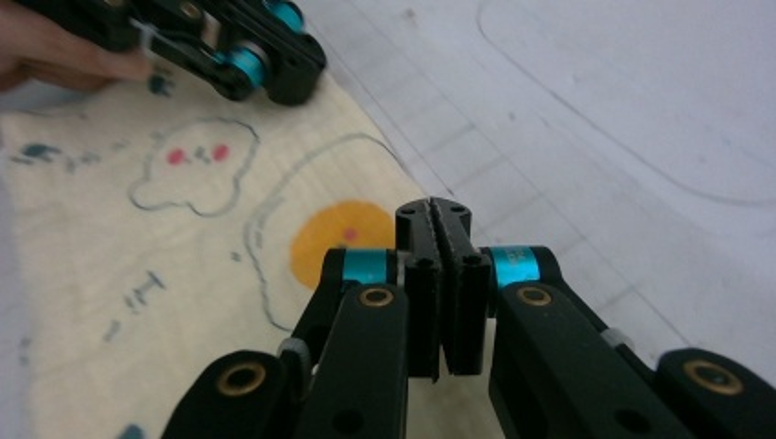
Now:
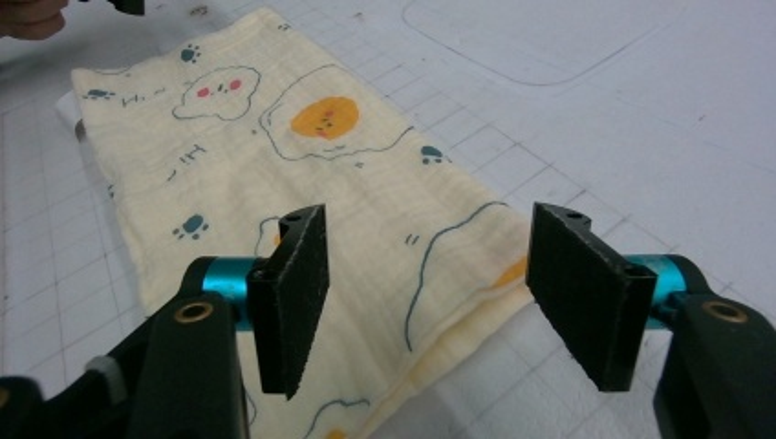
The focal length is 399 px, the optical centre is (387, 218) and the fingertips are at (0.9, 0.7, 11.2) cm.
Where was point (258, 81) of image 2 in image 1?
[253, 151]
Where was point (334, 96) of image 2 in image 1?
[359, 199]
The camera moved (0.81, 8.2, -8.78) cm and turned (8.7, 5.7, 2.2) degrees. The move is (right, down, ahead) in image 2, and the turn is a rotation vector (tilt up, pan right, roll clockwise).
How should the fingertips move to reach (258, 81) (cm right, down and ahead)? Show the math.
In image 1: (253, 151)
Lens distortion: small
With the camera's turn undone = (253, 151) rotated by (-8.7, -5.7, -2.2) degrees = (208, 217)
Parallax in y = 217 − 81 = 136 px
Pixels from centre = 217 − 218 = -1 px
Depth = (focal length × move down − pixels from centre × move ahead) ÷ parallax = (399 × 8.2 − (-1) × (-8.78)) ÷ 136 = (3271.8 − 8.78) ÷ 136 = 3263.02 ÷ 136 = 24.0 cm
Right of the camera = (x − centre x) × depth ÷ focal length = (258 − 387) × 24.0 ÷ 399 = -7.8 cm
Down from the camera = (y − centre y) × depth ÷ focal length = (81 − 218) × 24.0 ÷ 399 = -8.2 cm
From the fingertips = (right, down, depth) − fingertips = (-7.8, -8.2, 24.0) − (0.9, 0.7, 11.2) = (-8.7, -8.9, 12.8) cm
If I closed now, would that point be between the fingertips? no
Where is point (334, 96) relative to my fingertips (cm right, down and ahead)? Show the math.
In image 1: (359, 199)
Lens distortion: small
With the camera's turn undone = (359, 199) rotated by (-8.7, -5.7, -2.2) degrees = (319, 262)
Parallax in y = 262 − 96 = 166 px
Pixels from centre = 262 − 218 = 44 px
Depth = (focal length × move down − pixels from centre × move ahead) ÷ parallax = (399 × 8.2 − 44 × (-8.78)) ÷ 166 = (3271.8 − (-386.32)) ÷ 166 = 3658.12 ÷ 166 = 22.0 cm
Right of the camera = (x − centre x) × depth ÷ focal length = (334 − 387) × 22.0 ÷ 399 = -2.9 cm
Down from the camera = (y − centre y) × depth ÷ focal length = (96 − 218) × 22.0 ÷ 399 = -6.7 cm
From the fingertips = (right, down, depth) − fingertips = (-2.9, -6.7, 22.0) − (0.9, 0.7, 11.2) = (-3.8, -7.4, 10.8) cm
If I closed now, would that point be between the fingertips? no
